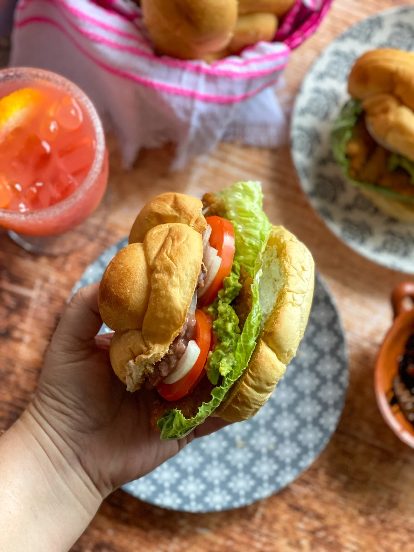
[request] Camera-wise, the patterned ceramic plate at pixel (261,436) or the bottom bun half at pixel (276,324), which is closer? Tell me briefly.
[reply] Should be the bottom bun half.
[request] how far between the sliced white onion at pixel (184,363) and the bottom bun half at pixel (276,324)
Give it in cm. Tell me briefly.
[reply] About 5.4 cm apart.
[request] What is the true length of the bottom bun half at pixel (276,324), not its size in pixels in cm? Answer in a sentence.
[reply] My estimate is 10.2 cm.
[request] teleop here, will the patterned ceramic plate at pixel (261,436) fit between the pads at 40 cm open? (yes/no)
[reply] yes
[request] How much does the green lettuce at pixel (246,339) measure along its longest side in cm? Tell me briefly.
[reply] Around 14.6 cm long.
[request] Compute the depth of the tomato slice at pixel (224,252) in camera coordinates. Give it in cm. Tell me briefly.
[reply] About 41.5 cm from the camera.
